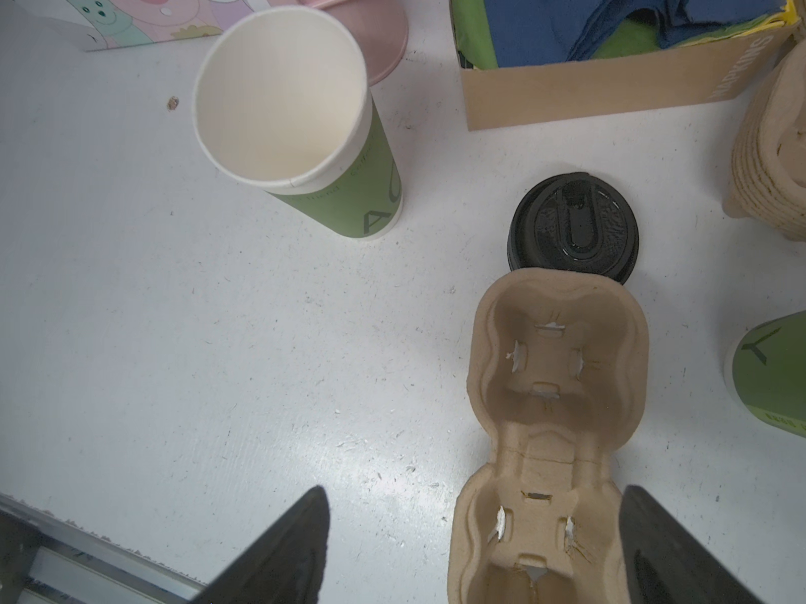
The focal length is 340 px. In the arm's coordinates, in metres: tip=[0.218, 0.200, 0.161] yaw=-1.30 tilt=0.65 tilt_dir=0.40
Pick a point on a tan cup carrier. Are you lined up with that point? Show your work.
Tan cup carrier: pixel (556, 376)
Going straight down, the gripper lands at: (474, 427)
Error right in the picture: about 0.057 m
Error up in the picture: about 0.034 m
Picture right, in the arm's axes = (cos(yaw), sin(yaw)) = (cos(-1.30), sin(-1.30)) = (0.267, -0.964)
Picture up, in the arm's axes = (-sin(yaw), cos(yaw)) = (0.964, 0.267)
Move = error right * picture right + error up * picture up = 0.057 * (0.267, -0.964) + 0.034 * (0.964, 0.267) = (0.048, -0.046) m
Goal = tip + move = (0.218, 0.200) + (0.048, -0.046) = (0.266, 0.154) m
Distance to move = sqrt(0.048^2 + (-0.046)^2) = 0.066 m
Lined up (within 0.02 m)? 0.066 >= 0.02, so no
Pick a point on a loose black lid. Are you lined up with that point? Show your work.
Loose black lid: pixel (573, 229)
Going straight down, the gripper lands at: (474, 427)
Error right in the picture: about 0.066 m
Error up in the picture: about 0.123 m
Picture right, in the arm's axes = (cos(yaw), sin(yaw)) = (cos(-1.30), sin(-1.30)) = (0.267, -0.964)
Picture up, in the arm's axes = (-sin(yaw), cos(yaw)) = (0.964, 0.267)
Move = error right * picture right + error up * picture up = 0.066 * (0.267, -0.964) + 0.123 * (0.964, 0.267) = (0.136, -0.031) m
Goal = tip + move = (0.218, 0.200) + (0.136, -0.031) = (0.354, 0.169) m
Distance to move = sqrt(0.136^2 + (-0.031)^2) = 0.139 m
Lined up (within 0.02 m)? 0.139 >= 0.02, so no
